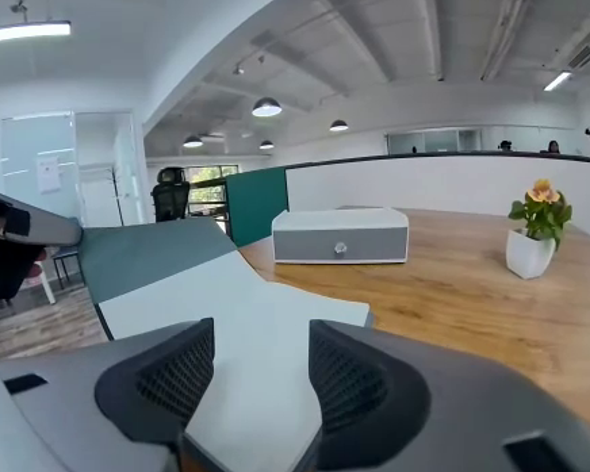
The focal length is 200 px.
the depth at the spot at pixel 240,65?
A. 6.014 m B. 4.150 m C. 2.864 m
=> C
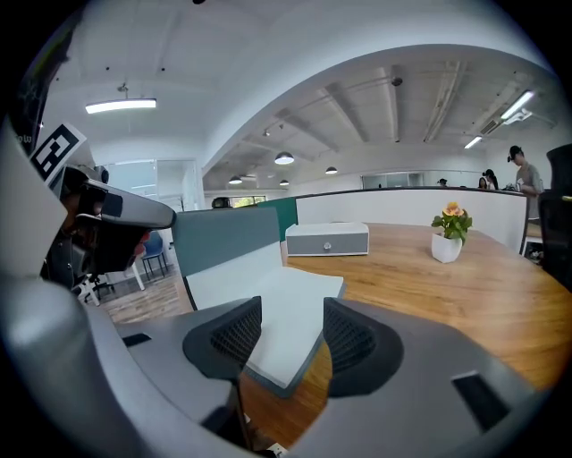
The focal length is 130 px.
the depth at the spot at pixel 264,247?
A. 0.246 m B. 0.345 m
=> A
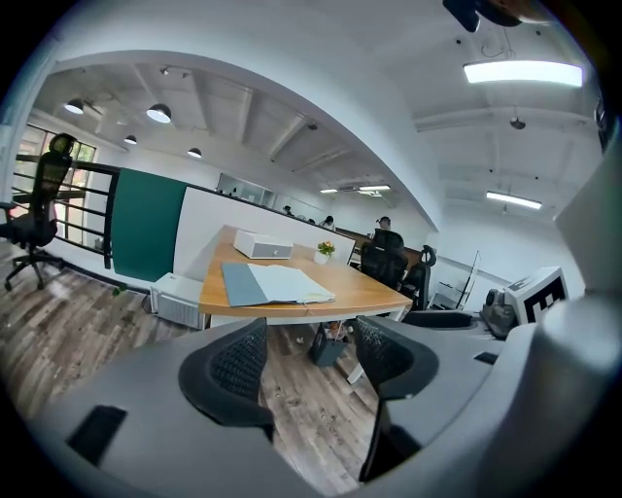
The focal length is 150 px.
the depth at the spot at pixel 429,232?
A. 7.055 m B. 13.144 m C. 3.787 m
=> C
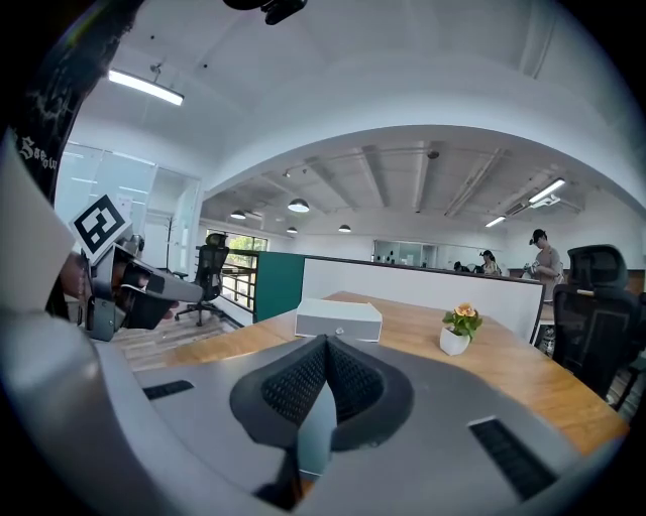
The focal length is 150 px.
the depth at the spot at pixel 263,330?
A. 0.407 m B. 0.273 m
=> A
